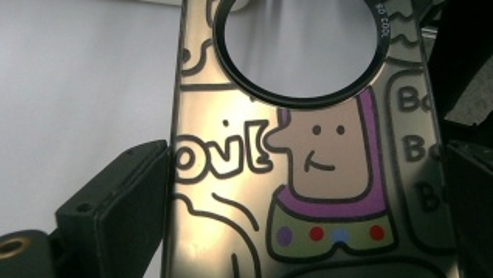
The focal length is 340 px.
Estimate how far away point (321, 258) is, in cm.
7.8
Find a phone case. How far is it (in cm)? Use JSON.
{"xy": [309, 239], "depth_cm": 7.9}
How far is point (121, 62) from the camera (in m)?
0.246
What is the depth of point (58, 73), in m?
0.235
